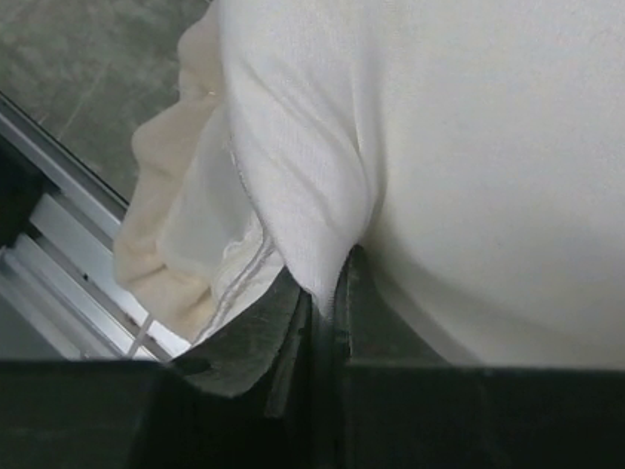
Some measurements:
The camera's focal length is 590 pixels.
Measured from the camera, the closer of the spot at [205, 351] and the spot at [92, 349] is the spot at [205, 351].
From the viewpoint of this photo, the ruffle at [162, 235] is 32 centimetres away.
The image puts the spot at [196, 23] at a depth of 31 centimetres.
The spot at [345, 0] and the ruffle at [162, 235] are 21 centimetres apart.
Measured from the camera, the spot at [604, 178] is 13 centimetres away.
The distance between the lens and the spot at [601, 232] is 13 centimetres.
In this image, the depth of the spot at [345, 0] is roughly 13 centimetres.
